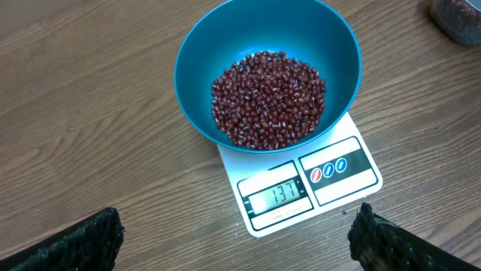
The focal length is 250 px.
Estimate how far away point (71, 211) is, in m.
0.311
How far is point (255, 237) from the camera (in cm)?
26.9
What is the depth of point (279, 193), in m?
0.263
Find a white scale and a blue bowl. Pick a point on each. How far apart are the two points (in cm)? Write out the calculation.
White scale: pixel (293, 184), depth ≈ 26.4 cm
Blue bowl: pixel (297, 26), depth ≈ 26.3 cm
Gap across the image ≈ 17.0 cm
Depth gap = 26.4 - 26.3 = 0.1 cm
Total distance = √(gap across the image² + depth gap²) = √(17.0² + 0.1²) = 17.0 cm
